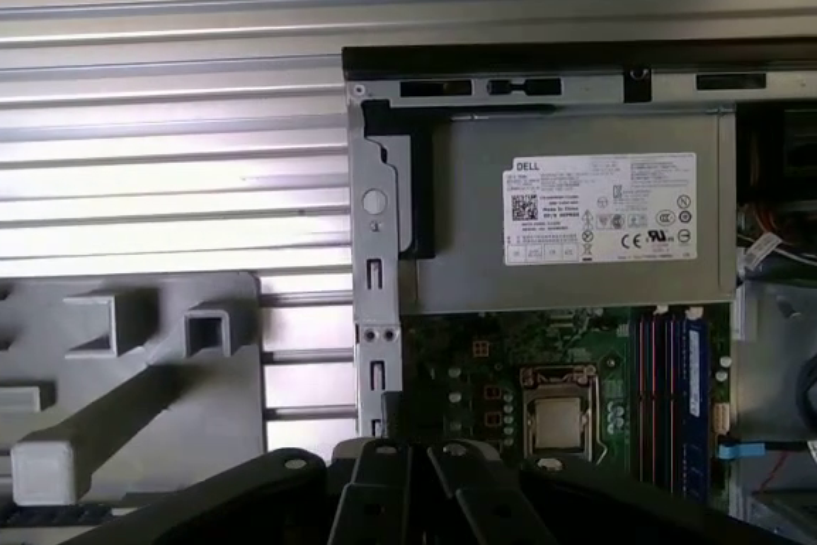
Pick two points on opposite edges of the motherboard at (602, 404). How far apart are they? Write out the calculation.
Physical size ≈ 19.5 cm
Opposite edges: (429, 404), (728, 404)
Apparent size = 728 - 429 = 299 px
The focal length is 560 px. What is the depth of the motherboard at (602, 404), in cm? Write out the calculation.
Depth = focal length × physical size / apparent size = 560 × 19.5 / 299 = 36.5 cm
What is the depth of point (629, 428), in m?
0.371
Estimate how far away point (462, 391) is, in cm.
36.9
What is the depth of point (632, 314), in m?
0.366
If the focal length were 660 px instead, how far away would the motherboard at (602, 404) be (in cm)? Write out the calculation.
Depth = focal length × physical size / apparent size = 660 × 19.5 / 299 = 43.0 cm
